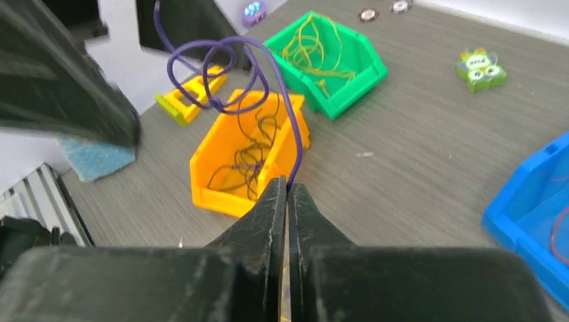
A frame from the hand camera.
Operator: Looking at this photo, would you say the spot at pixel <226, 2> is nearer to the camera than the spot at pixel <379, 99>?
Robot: no
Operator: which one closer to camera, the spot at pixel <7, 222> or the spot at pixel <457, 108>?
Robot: Looking at the spot at pixel <7, 222> and the spot at pixel <457, 108>, what sits nearer the lens is the spot at pixel <7, 222>.
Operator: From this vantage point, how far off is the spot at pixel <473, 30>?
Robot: The estimated depth of the spot at pixel <473, 30> from the camera is 59.3 centimeters.
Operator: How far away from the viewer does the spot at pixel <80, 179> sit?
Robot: The depth of the spot at pixel <80, 179> is 65.5 centimeters.
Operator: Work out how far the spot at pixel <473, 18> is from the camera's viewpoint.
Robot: From where the picture was taken, the spot at pixel <473, 18> is about 61.1 centimeters away.
